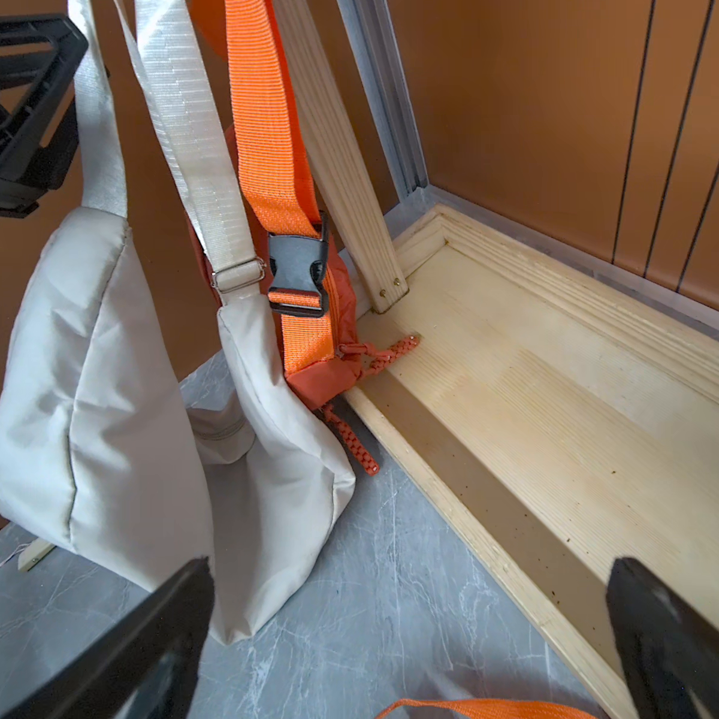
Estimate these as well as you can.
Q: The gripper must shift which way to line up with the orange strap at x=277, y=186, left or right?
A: Left, I think.
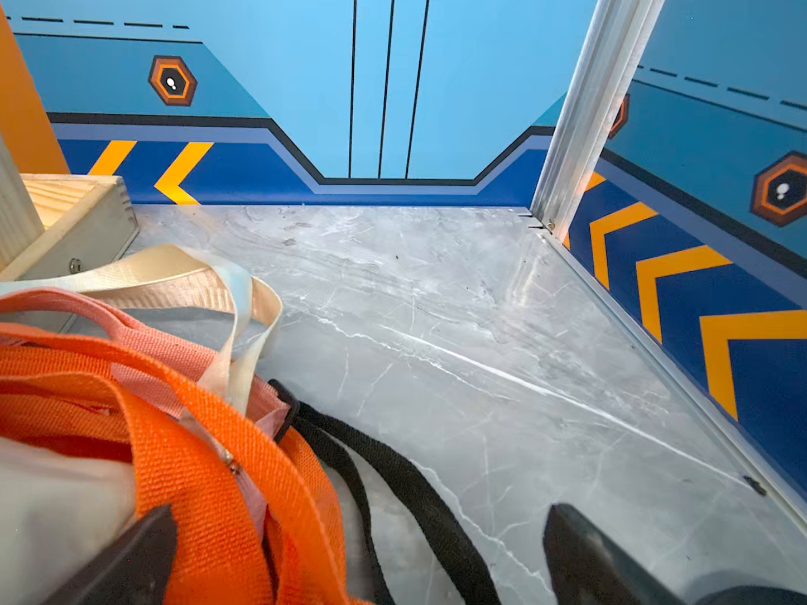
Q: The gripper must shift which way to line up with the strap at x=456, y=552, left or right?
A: Right, I think.
